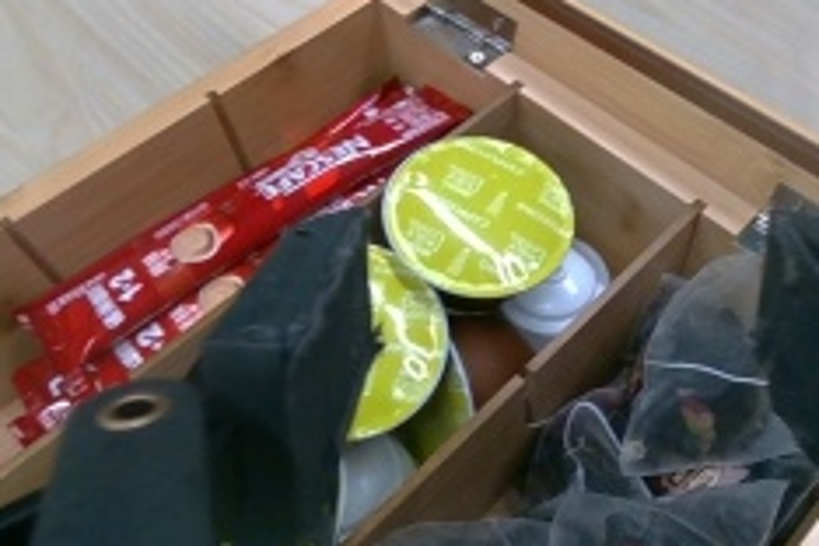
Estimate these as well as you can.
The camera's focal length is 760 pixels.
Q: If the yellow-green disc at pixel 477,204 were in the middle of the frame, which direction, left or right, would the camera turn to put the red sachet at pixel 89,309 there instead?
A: left
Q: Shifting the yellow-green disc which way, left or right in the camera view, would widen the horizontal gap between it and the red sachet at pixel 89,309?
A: right
